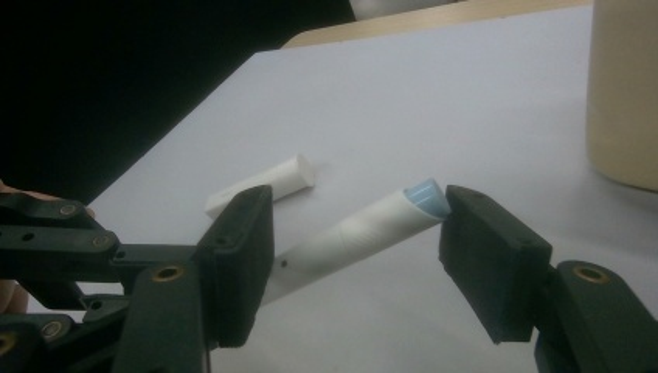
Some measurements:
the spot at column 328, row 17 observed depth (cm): 128.1
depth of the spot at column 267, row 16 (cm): 130.7
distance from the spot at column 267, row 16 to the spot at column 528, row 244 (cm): 143.8
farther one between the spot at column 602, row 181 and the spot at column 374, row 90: spot at column 374, row 90
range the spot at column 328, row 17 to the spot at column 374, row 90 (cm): 111.5
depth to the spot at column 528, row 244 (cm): 6.7
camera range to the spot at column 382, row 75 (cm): 32.9
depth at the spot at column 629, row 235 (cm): 14.2
